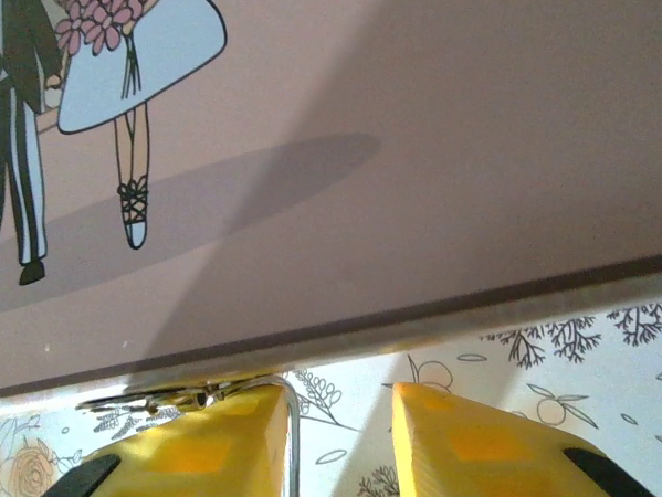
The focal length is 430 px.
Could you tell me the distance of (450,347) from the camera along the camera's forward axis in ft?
0.41

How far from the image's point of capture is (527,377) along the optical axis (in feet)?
0.38

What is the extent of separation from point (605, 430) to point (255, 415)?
0.09m

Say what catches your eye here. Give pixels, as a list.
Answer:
- pink tin box [419, 143]

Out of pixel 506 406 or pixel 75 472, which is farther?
pixel 506 406

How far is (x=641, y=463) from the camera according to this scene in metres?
0.10

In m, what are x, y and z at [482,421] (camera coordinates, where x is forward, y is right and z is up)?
(0.072, 0.025, -0.029)

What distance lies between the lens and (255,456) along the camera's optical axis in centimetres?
6.6

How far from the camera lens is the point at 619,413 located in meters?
0.10

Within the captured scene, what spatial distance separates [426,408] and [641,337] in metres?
0.07

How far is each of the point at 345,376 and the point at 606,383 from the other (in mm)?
70

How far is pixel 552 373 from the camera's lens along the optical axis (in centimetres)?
11.2

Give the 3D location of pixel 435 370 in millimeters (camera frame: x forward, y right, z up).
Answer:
(124, 30, -35)

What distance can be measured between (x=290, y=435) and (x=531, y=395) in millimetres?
74

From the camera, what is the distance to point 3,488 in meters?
0.19

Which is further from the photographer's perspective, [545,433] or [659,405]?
[659,405]

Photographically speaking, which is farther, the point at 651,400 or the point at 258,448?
the point at 651,400

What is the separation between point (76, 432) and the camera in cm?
17.7
